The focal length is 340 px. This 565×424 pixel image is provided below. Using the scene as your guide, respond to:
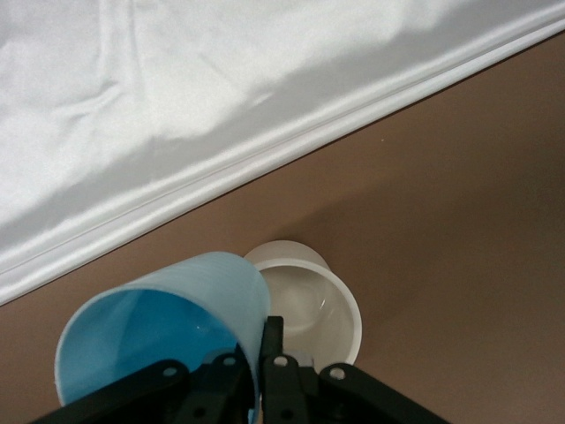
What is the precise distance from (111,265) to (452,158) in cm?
29.9

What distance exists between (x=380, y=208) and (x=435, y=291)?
3.52 inches

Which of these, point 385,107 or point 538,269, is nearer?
point 385,107

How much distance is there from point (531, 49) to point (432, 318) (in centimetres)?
23.7

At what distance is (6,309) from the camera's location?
28.8cm

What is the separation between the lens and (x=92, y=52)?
26.5cm

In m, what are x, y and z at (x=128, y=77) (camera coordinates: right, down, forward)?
(-0.123, -0.109, 0.267)

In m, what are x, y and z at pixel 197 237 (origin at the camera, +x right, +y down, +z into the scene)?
(-0.073, 0.018, 0.285)

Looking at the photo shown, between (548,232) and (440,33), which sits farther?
(548,232)

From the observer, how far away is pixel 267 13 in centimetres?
26.5

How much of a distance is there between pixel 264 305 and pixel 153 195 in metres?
0.16

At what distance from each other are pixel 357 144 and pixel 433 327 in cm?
17.4

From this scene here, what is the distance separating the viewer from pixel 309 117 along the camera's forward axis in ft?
0.89

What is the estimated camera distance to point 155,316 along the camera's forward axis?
173 millimetres

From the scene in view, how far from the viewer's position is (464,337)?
0.30 metres

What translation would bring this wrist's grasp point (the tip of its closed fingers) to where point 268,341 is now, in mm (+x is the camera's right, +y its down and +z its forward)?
(4, -12, -29)

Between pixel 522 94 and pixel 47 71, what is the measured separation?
0.38 meters

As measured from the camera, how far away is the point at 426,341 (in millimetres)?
301

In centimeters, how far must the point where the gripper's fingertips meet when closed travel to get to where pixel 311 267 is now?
5.8

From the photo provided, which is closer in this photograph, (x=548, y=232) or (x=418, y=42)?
(x=418, y=42)

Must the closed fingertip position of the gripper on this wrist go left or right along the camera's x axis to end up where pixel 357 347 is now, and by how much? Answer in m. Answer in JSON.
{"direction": "right", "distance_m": 0.054}

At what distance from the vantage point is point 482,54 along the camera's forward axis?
27.3cm

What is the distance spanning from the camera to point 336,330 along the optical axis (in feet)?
0.81

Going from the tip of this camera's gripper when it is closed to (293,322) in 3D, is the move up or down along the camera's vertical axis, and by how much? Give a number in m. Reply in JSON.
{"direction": "down", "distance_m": 0.030}

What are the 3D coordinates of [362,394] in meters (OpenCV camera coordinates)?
(0.022, 0.052, 0.099)
